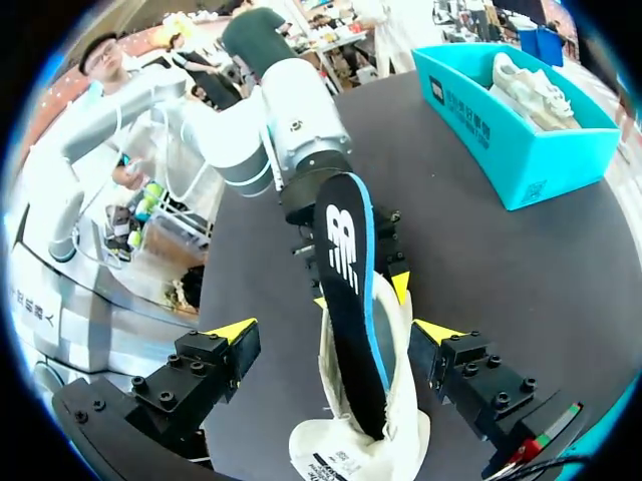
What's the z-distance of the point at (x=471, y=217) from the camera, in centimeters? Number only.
25.1
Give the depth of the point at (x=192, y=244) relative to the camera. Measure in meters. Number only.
1.820
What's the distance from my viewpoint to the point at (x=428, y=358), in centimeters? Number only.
8.2
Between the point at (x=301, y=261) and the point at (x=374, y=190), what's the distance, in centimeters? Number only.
16.9
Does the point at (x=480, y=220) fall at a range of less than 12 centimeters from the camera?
No.
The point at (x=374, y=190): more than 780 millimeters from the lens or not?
No.
